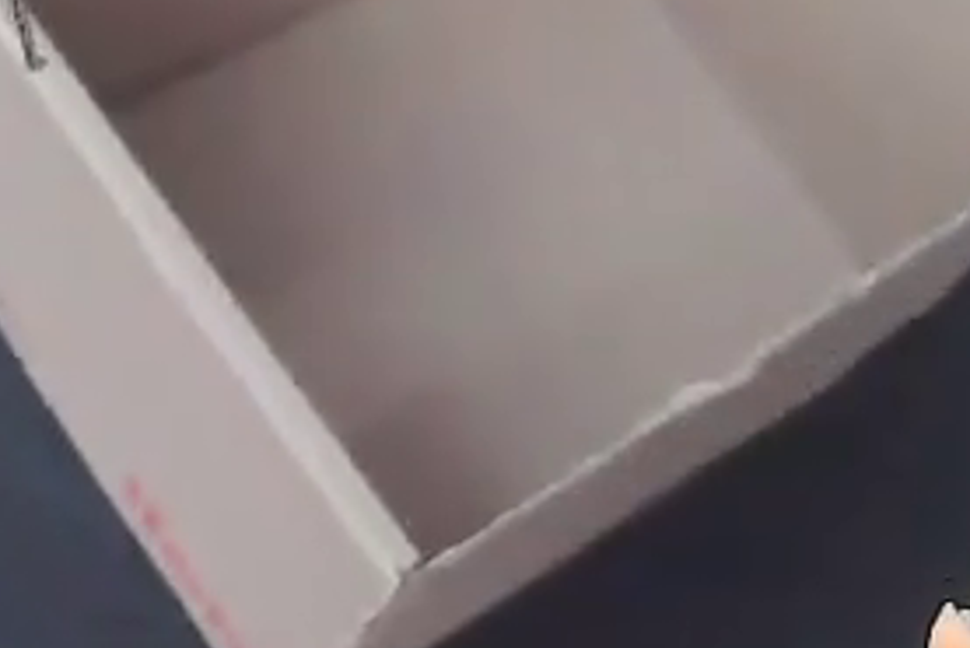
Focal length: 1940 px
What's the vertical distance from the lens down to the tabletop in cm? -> ~32.9 cm
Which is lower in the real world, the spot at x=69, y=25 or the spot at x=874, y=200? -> the spot at x=874, y=200
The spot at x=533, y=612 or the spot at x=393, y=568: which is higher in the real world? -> the spot at x=393, y=568
